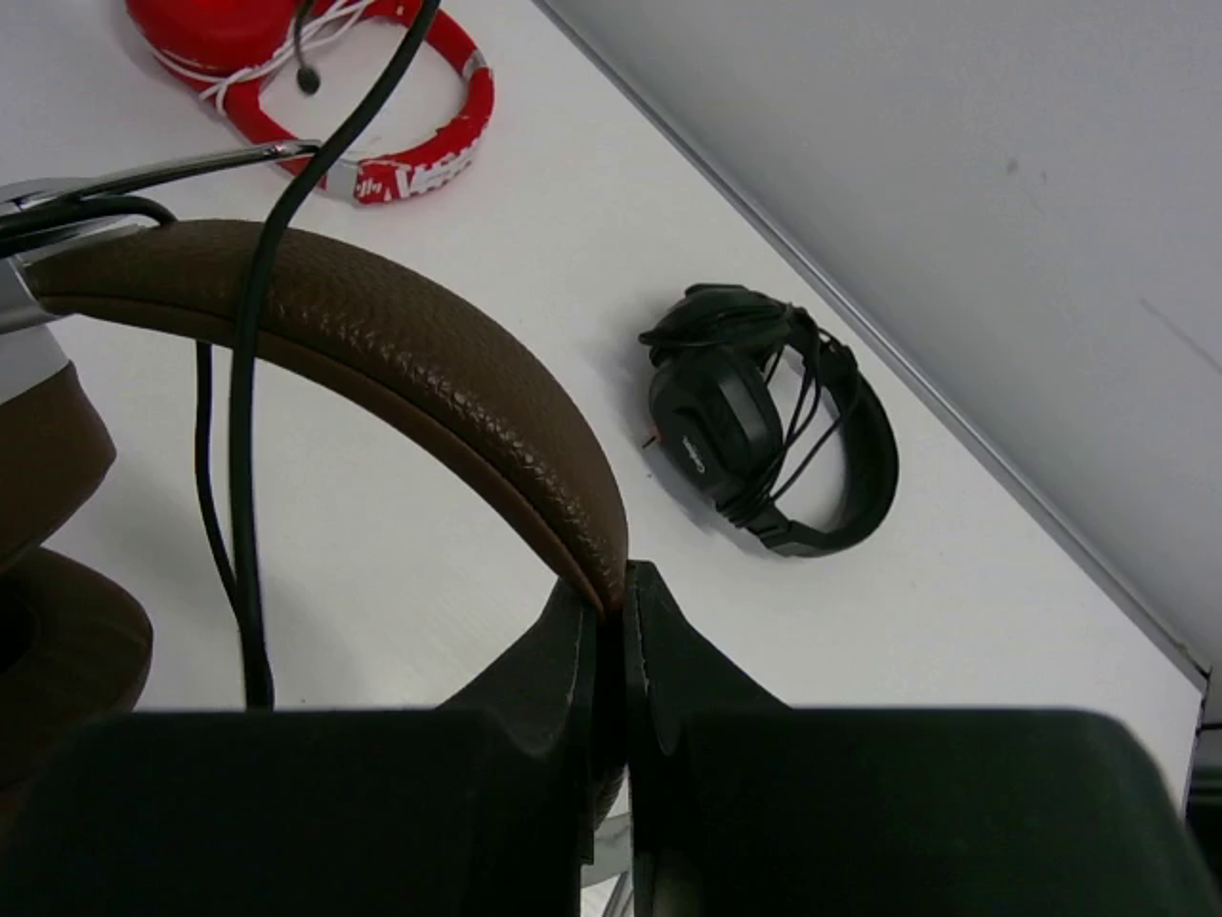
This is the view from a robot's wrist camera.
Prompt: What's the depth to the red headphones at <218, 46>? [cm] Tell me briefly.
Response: The red headphones at <218, 46> sits 38.8 centimetres from the camera.

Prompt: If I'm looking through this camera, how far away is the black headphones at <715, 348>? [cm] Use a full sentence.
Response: In camera coordinates, the black headphones at <715, 348> has a depth of 42.2 centimetres.

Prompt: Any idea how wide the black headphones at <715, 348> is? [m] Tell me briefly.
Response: Measured across, the black headphones at <715, 348> comes to 0.191 metres.

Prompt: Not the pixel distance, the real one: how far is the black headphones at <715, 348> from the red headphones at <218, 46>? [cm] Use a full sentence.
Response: The straight-line distance between the black headphones at <715, 348> and the red headphones at <218, 46> is 30.6 centimetres.

